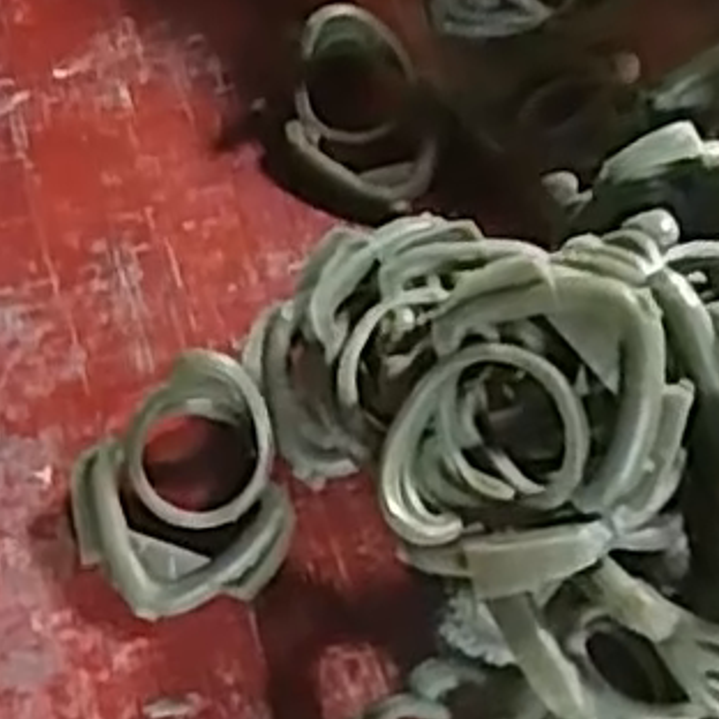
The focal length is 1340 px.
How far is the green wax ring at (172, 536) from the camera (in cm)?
20.8
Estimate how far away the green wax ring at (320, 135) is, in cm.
25.2
